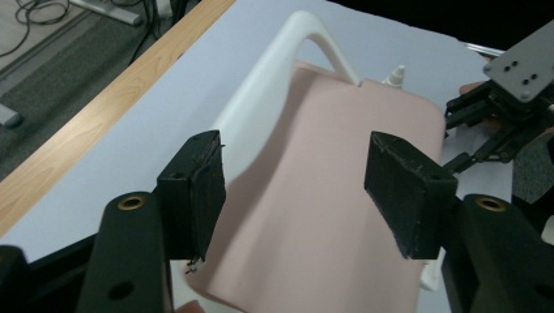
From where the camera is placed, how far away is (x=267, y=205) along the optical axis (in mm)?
176

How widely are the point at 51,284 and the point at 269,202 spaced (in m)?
0.124

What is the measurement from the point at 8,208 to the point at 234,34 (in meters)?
0.401

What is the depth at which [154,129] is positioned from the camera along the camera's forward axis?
0.385m

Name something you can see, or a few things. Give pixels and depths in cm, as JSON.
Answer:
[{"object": "pink lid", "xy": [327, 215], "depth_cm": 17.4}]

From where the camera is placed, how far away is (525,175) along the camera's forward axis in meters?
1.092

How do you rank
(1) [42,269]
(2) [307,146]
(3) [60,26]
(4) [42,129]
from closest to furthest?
1. (1) [42,269]
2. (2) [307,146]
3. (4) [42,129]
4. (3) [60,26]

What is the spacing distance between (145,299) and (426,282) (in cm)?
20.6

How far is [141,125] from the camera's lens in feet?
1.271

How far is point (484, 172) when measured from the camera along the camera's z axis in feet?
1.193

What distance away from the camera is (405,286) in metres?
0.156

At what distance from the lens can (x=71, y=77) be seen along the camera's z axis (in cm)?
128.3

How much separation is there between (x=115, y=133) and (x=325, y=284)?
347mm

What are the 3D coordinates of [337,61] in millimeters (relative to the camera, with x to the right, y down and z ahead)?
(47, -73, 217)

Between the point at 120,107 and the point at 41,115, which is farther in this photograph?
the point at 41,115

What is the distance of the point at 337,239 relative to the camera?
16.7cm

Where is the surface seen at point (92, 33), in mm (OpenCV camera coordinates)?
(-951, -636, 1445)

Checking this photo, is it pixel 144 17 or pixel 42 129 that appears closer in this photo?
pixel 42 129
